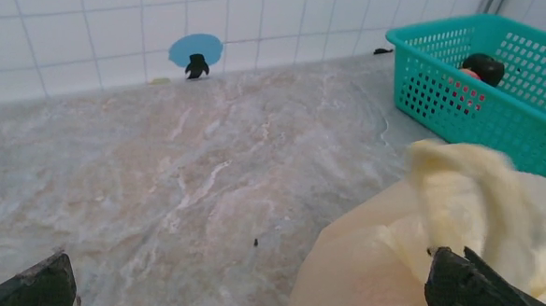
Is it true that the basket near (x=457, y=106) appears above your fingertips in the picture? Yes
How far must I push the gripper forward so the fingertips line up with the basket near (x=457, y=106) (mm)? ~351 millimetres
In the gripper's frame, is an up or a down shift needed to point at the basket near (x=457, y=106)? Down
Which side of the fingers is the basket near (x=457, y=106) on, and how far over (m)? Right: 0.258 metres
